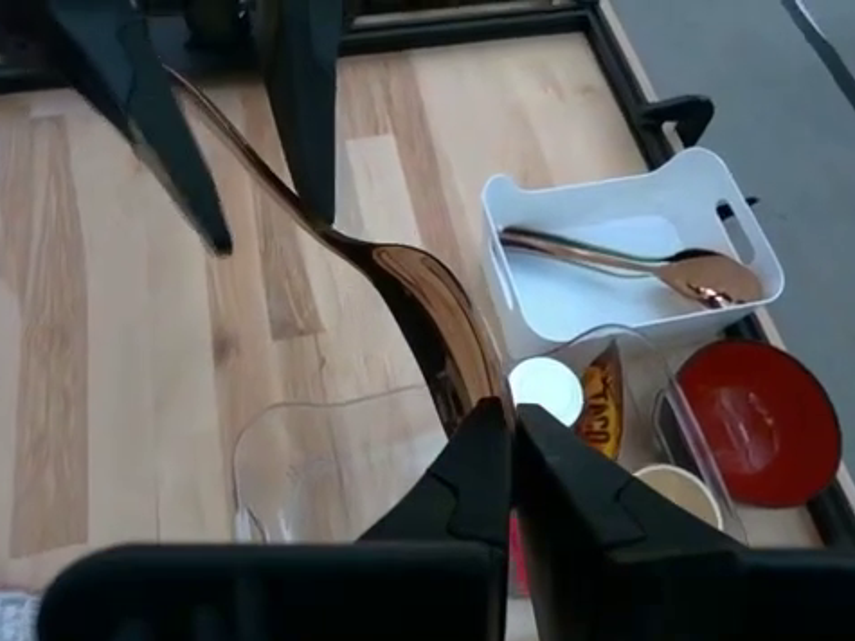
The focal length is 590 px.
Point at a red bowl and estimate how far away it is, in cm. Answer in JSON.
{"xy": [755, 415], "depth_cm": 41.1}
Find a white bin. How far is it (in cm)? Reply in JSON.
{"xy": [621, 252], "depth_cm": 45.7}
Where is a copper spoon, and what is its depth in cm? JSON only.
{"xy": [422, 315], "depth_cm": 12.4}
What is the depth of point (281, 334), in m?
0.450
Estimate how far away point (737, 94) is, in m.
1.864
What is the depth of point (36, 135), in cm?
50.6
